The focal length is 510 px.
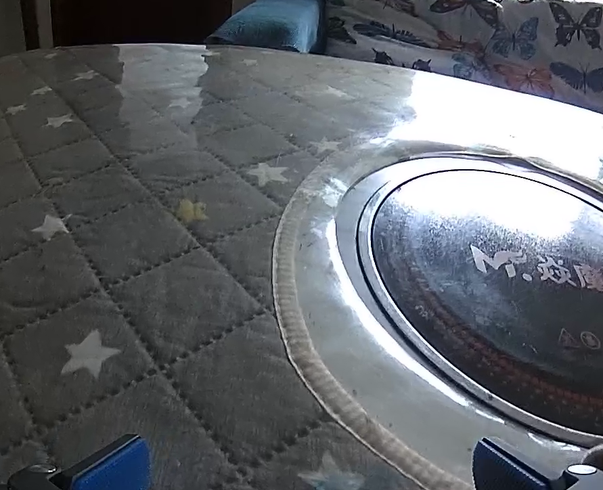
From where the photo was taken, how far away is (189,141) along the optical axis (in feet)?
1.146

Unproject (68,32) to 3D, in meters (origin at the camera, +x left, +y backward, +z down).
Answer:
(1.123, -2.123, -1.073)

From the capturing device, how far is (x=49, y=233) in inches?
10.02

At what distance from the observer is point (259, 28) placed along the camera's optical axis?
3.938ft

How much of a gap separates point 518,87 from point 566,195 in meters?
1.505

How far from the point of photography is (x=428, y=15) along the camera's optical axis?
1.613 metres

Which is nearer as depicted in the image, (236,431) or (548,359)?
(236,431)

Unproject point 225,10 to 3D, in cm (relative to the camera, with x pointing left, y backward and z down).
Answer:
(32.3, -196.3, -100.6)

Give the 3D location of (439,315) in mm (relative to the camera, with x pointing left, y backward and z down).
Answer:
(-66, -231, 33)

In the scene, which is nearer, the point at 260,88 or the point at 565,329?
the point at 565,329

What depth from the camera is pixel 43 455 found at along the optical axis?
0.153 meters

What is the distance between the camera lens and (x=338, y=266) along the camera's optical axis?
0.253m

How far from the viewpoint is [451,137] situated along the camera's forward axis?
15.95 inches

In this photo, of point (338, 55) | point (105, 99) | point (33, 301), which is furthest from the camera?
point (338, 55)

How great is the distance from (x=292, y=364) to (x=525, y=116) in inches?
16.48

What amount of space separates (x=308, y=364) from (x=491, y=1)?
1802mm

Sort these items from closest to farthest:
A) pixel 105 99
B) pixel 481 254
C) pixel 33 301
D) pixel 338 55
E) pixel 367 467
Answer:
1. pixel 367 467
2. pixel 33 301
3. pixel 481 254
4. pixel 105 99
5. pixel 338 55

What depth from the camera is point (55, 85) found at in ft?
1.469

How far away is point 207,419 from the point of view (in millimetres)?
175

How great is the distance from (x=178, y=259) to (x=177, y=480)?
0.118 m

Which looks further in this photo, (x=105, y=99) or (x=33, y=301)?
(x=105, y=99)

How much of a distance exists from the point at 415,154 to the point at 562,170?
0.140 meters

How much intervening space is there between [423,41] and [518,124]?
1.330 meters
